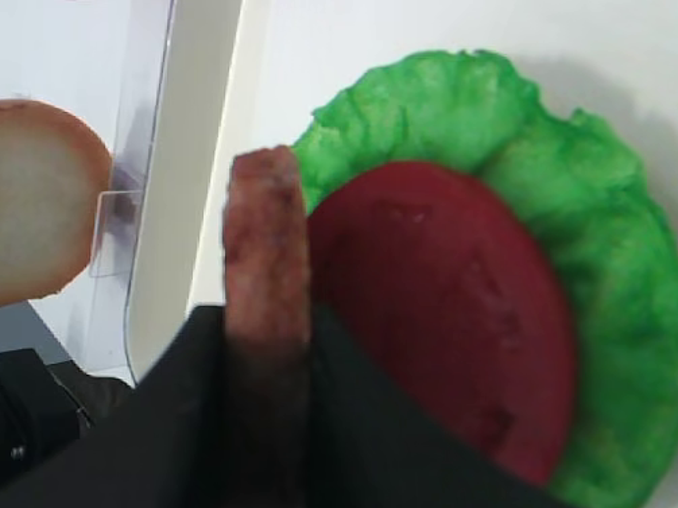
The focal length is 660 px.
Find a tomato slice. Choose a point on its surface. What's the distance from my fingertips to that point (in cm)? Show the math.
Where the fingertips would meet: at (260, 348), depth ~ 12.2 cm
Tomato slice: at (427, 268), depth ~ 14.8 cm
Forward = object depth - fingertip depth = 14.8 - 12.2 = 2.6 cm
Right of the fingertips ~ 3.8 cm
Down from the fingertips ~ -1.3 cm
Distance = sqrt(forward**2 + right**2 + down**2) = sqrt(2.6**2 + 3.8**2 + (-1.3)**2) = 4.8 cm
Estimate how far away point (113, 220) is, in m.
0.298
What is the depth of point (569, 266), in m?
0.131
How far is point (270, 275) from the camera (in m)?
0.100
